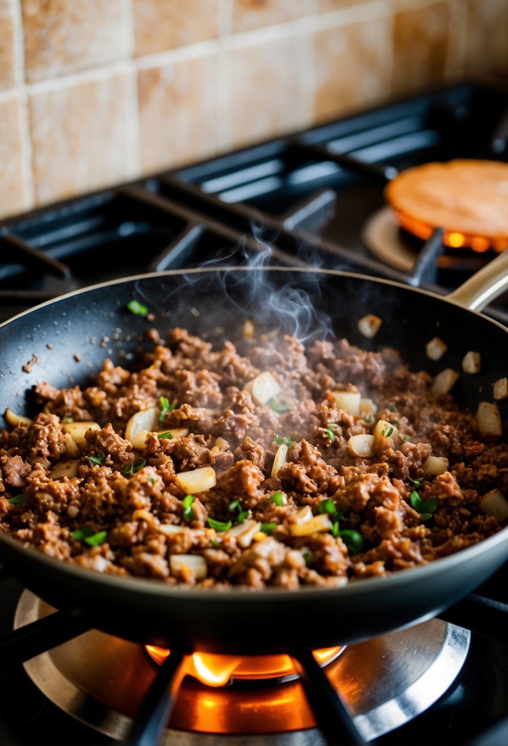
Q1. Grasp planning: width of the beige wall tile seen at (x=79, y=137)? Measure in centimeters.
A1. About 10.6 centimetres

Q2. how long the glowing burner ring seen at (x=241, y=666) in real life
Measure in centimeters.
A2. About 10.3 centimetres

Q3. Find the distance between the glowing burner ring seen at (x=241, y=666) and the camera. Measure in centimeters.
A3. About 69.3 centimetres

